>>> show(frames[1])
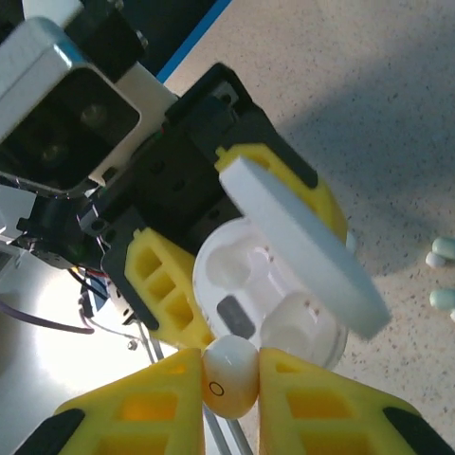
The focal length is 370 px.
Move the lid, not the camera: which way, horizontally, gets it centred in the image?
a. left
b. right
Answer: a
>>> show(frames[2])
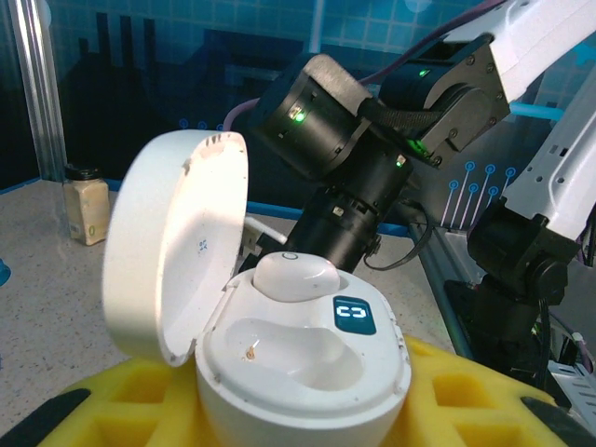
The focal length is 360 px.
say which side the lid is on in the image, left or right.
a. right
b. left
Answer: b
